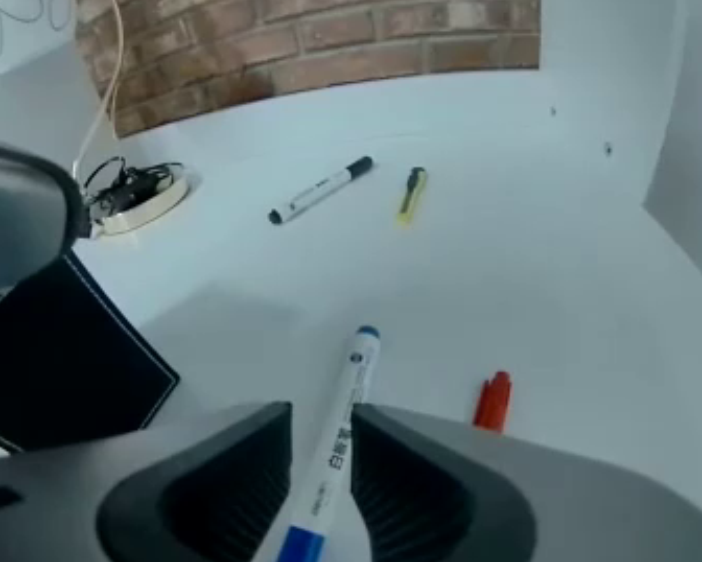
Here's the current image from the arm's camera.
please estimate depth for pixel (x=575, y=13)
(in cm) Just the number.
24.2
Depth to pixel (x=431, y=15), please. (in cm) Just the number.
37.0
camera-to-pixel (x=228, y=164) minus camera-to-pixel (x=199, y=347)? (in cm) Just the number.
25.0
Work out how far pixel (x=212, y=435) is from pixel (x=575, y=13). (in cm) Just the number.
47.7
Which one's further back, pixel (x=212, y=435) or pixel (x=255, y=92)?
pixel (x=255, y=92)
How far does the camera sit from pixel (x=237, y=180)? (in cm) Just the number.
40.0
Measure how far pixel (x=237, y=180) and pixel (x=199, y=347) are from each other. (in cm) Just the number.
27.4
